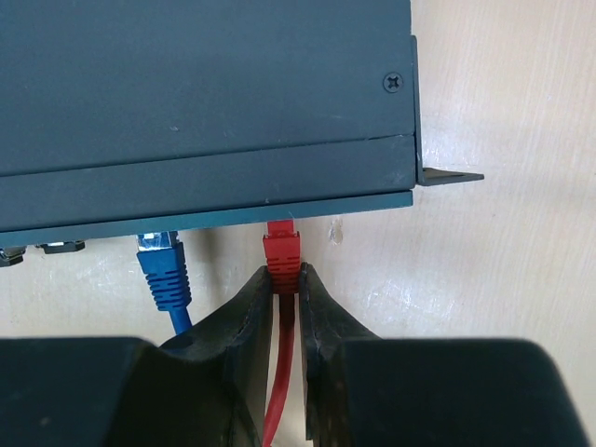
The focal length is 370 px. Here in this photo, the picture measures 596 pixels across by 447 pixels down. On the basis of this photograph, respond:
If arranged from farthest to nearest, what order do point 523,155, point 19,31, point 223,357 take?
point 523,155 → point 19,31 → point 223,357

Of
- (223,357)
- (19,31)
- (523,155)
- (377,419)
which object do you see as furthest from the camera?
(523,155)

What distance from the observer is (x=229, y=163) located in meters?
0.106

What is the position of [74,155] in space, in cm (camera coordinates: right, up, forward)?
(-6.4, 2.0, 10.4)

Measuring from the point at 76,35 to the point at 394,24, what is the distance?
8.6cm

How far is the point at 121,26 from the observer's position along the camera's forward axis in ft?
0.319

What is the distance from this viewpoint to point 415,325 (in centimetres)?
16.5

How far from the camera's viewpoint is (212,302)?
0.522ft

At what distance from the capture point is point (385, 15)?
99 mm

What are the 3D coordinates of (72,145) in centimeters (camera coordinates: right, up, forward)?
(-6.5, 2.3, 10.3)

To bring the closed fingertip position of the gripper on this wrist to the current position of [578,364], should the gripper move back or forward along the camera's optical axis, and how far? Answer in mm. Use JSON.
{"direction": "forward", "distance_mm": 22}

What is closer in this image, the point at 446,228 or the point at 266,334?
the point at 266,334

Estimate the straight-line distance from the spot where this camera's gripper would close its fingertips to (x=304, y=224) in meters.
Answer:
0.021

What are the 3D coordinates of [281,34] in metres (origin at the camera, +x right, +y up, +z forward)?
(-0.005, 0.052, 0.099)

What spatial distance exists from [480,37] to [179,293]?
0.148m

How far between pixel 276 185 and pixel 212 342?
0.163 ft

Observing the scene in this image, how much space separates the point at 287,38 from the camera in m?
0.100

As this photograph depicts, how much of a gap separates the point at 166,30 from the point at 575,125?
0.516 ft

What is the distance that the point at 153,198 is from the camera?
107 millimetres

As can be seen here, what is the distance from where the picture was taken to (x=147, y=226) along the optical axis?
0.357 ft

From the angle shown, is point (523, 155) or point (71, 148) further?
point (523, 155)

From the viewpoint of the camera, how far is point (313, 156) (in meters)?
0.106

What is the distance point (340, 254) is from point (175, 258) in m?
0.068

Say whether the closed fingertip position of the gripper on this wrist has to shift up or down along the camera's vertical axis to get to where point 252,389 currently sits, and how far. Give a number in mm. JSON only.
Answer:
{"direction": "down", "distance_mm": 17}

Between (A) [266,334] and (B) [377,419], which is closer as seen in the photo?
(B) [377,419]

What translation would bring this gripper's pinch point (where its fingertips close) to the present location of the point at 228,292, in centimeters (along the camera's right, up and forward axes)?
(-2.5, -1.0, 0.9)

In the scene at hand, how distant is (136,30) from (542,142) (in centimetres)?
15.4
